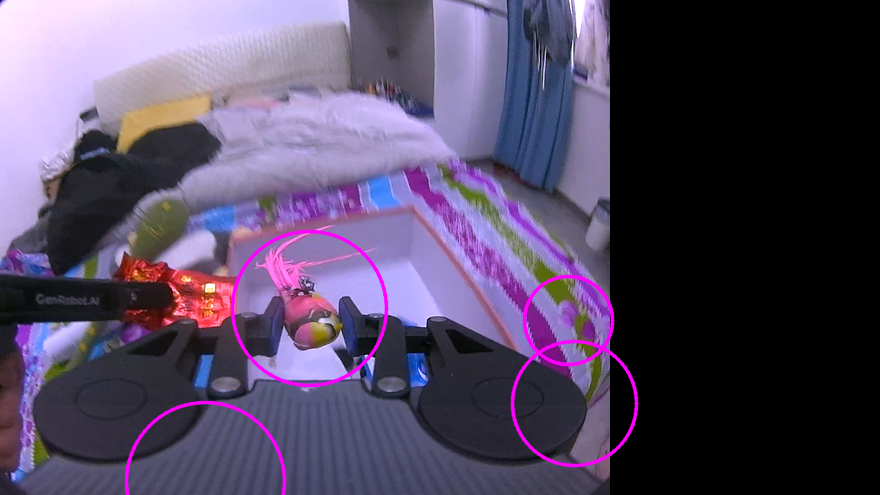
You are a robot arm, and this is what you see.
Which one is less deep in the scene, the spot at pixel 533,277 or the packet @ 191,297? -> packet @ 191,297
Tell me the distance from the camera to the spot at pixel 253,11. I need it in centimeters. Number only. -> 141.9
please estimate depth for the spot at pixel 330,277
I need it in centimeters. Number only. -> 50.3
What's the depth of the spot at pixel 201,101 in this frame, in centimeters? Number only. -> 157.6
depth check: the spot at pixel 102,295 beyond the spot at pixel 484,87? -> No
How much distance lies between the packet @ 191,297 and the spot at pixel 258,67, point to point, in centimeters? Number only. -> 184.8
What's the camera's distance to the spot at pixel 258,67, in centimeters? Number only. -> 160.9
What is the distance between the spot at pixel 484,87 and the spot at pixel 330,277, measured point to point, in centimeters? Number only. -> 200.3
